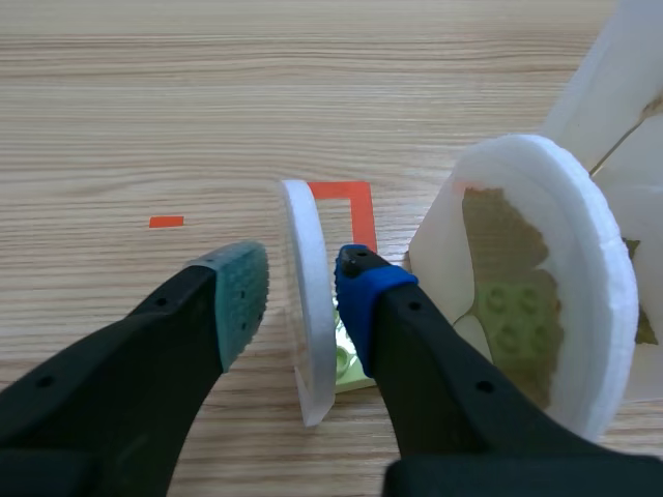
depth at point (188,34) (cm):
25.0
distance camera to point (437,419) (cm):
6.7
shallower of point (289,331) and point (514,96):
point (289,331)
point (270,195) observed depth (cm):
19.8
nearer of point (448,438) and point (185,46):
point (448,438)
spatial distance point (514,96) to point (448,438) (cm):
23.2
